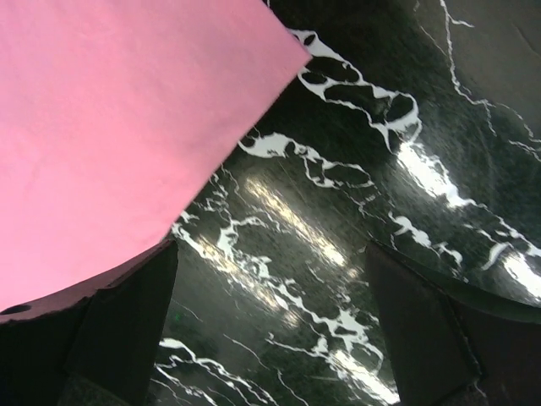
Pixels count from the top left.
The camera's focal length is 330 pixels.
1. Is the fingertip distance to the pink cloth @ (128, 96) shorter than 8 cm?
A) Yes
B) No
B
